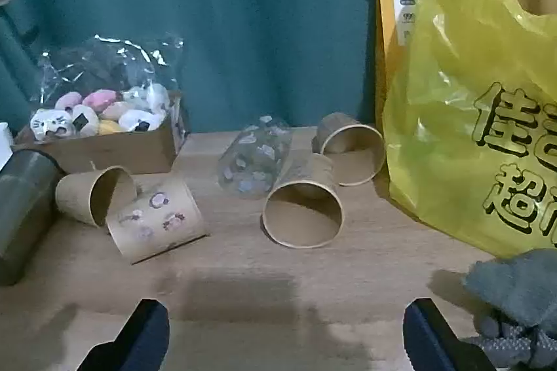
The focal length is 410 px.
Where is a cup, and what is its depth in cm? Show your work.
Location: (304, 209)
Opposite edges: (263, 211), (336, 195)
Apparent size = √((336 − 263)² + (211 − 195)²) = 75 px
Actual size ≈ 7.5 cm
Depth = focal length × actual size ÷ apparent size = 410 × 7.5 ÷ 75 = 41.0 cm
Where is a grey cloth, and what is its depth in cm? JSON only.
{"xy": [555, 322], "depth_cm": 21.6}
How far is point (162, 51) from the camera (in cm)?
53.6
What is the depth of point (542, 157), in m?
0.296
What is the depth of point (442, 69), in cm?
33.6
